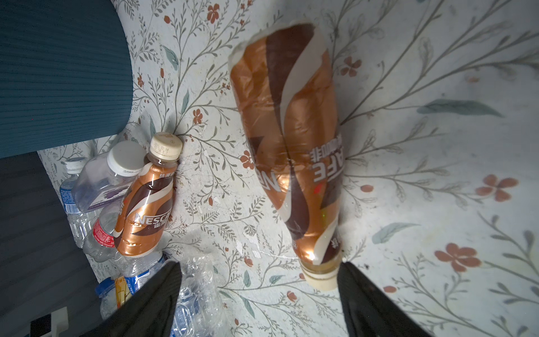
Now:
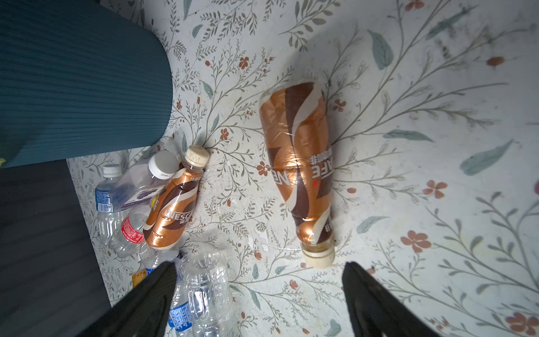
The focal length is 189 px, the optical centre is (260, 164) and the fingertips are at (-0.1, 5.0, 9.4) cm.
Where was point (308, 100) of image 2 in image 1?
[305, 56]
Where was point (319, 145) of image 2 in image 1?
[324, 130]
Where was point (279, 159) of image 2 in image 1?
[263, 155]
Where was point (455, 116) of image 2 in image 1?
out of view
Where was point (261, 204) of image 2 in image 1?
[248, 204]
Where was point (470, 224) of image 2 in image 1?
out of view
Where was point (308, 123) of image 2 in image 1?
[306, 95]
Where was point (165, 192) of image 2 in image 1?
[131, 192]
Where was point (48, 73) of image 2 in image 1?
out of view
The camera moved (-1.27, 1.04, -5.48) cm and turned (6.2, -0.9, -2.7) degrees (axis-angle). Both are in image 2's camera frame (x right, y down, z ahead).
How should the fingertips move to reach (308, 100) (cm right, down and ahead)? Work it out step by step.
In image 1: (305, 56)
Lens distortion: small
With the camera's turn undone = (305, 56) rotated by (-6.2, 0.9, 2.7) degrees = (310, 83)
Shift in y = 83 - 100 = -17 px
Pixels from centre = 83 - 164 = -81 px
Depth = (focal length * move down - pixels from centre * move ahead) / shift = (189 * 1.04 - (-81) * (-5.48)) / (-17) = (196.56 - 443.88) / (-17) = -247.32 / (-17) = 14.5 cm
Right of the camera: about 3.7 cm
Down from the camera: about -4.6 cm
Offset = (right, down, depth) - fingertips = (3.7, -4.6, 14.5) - (-0.1, 5.0, 9.4) = (3.8, -9.6, 5.1) cm
Between the fingers? no
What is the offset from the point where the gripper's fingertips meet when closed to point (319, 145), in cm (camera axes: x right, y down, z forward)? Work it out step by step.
In image 1: (324, 130)
Lens distortion: small, but non-square pixels can throw off triangulation
Estimated depth: about 15.3 cm
Right of the camera = (x - centre x) * depth / focal length = (319 - 260) * 15.3 / 189 = 4.8 cm
Down from the camera = (y - centre y) * depth / focal length = (145 - 164) * 15.3 / 189 = -1.5 cm
Offset = (right, down, depth) - fingertips = (4.8, -1.5, 15.3) - (-0.1, 5.0, 9.4) = (4.9, -6.5, 5.9) cm
Between the fingers? no
